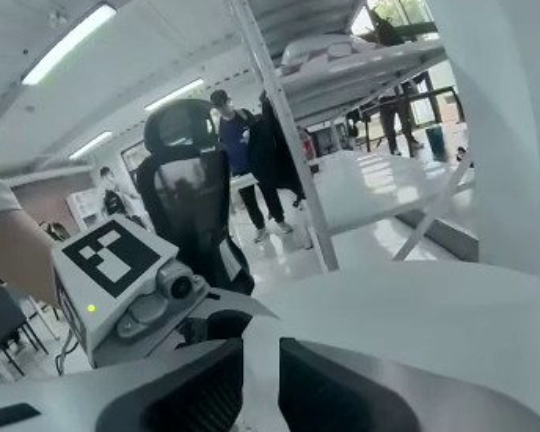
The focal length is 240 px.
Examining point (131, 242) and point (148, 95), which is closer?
point (131, 242)

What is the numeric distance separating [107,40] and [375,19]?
108.11 inches

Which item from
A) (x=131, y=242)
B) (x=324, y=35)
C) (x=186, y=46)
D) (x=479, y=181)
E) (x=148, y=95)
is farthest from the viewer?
(x=148, y=95)

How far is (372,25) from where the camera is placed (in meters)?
1.311

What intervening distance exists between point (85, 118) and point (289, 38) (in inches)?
166.37

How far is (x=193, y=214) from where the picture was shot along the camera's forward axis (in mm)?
748

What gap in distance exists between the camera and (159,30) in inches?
91.63

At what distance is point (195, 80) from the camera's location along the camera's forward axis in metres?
3.611

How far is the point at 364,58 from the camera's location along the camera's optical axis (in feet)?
1.721

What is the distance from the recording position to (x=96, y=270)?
0.139 metres

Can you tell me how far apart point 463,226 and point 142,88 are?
442.3 cm

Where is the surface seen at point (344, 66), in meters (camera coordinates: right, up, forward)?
(0.189, 0.375, 0.531)

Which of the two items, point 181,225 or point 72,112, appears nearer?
point 181,225

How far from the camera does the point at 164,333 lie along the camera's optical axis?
0.148 metres

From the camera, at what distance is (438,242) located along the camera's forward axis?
1.079m

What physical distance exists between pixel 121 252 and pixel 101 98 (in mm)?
4406

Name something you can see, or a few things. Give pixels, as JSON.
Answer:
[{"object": "thin pale lid", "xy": [262, 365]}]

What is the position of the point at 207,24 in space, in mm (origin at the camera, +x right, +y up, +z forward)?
(-800, 2567, 2621)
